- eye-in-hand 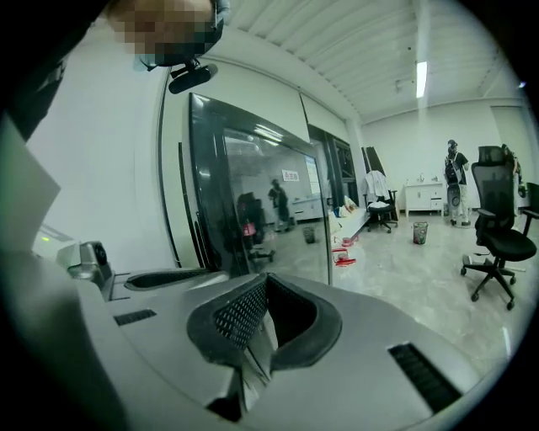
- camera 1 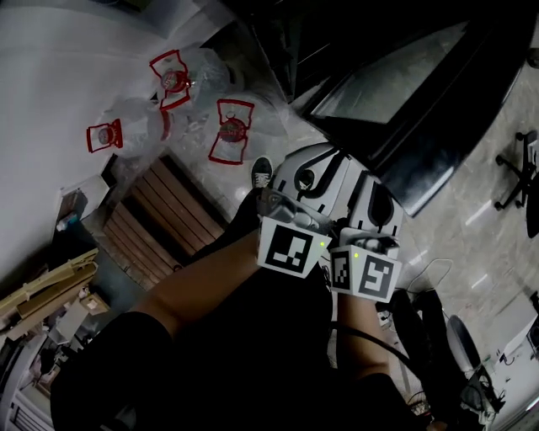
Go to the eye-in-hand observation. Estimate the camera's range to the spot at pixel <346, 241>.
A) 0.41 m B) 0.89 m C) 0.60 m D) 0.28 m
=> B)
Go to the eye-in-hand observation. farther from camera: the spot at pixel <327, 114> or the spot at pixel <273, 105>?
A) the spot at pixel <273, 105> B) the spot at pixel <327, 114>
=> B)
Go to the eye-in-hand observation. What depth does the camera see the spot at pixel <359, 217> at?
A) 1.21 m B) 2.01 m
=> B)
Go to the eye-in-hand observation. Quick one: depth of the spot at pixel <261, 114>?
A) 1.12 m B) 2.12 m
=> A)
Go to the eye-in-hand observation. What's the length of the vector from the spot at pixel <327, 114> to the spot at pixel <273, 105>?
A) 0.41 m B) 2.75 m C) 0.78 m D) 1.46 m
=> D)
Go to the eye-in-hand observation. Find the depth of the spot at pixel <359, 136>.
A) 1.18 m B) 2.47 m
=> B)
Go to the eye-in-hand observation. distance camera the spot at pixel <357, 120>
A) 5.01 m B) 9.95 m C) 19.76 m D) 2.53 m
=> D)
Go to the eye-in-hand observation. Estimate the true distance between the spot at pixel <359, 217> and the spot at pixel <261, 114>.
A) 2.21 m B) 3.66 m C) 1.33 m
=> A)
